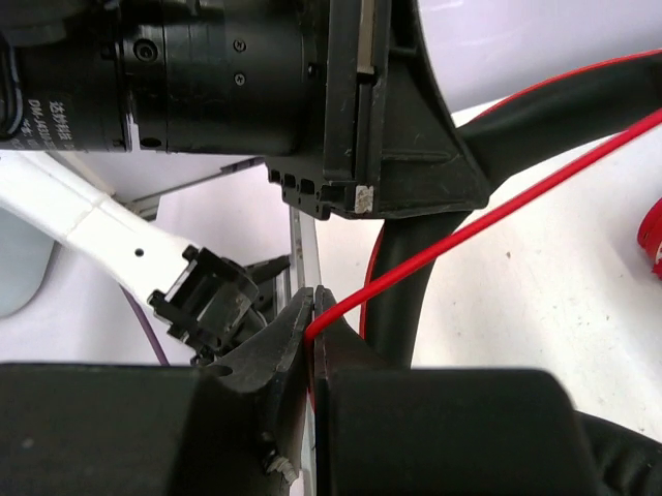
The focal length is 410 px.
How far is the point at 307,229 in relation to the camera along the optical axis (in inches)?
21.58

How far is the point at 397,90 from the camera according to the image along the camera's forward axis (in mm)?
158

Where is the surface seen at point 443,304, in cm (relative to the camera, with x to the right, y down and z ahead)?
(11.6, 5.2, 42.0)

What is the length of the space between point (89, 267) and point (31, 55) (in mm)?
604

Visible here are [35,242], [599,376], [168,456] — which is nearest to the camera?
[168,456]

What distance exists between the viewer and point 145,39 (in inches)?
4.37

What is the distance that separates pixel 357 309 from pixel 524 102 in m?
0.302

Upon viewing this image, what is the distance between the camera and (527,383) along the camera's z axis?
3.5 cm

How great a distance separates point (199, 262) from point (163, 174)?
1.206ft

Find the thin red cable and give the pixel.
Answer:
(465, 233)

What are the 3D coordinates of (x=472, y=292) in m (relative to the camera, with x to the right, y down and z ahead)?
(0.145, 0.040, 0.418)

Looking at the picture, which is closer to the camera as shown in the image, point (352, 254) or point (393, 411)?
point (393, 411)

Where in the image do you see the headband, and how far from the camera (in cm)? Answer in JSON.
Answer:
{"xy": [398, 295], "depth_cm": 15.7}

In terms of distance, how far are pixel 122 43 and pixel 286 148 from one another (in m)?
0.058

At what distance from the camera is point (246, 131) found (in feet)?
0.440

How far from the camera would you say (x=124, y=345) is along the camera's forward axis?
0.516m

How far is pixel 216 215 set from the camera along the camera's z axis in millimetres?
601

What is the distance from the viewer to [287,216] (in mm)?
556

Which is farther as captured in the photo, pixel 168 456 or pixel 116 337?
pixel 116 337
